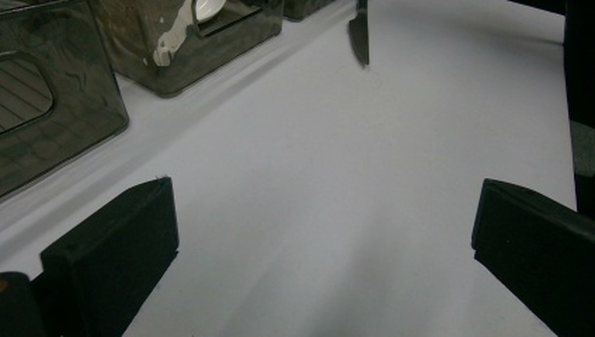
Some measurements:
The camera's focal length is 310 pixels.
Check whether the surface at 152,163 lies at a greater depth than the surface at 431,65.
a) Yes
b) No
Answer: b) No
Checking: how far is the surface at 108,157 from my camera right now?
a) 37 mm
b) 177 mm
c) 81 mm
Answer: b) 177 mm
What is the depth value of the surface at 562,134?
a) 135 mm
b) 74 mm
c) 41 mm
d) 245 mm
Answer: d) 245 mm
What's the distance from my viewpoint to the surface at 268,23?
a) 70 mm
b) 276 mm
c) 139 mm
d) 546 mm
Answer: b) 276 mm
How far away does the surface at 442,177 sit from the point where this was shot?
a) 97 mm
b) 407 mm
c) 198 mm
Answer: c) 198 mm
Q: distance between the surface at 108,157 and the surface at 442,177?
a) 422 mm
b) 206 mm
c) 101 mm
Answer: b) 206 mm
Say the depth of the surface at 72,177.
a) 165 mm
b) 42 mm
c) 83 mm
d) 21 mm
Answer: a) 165 mm
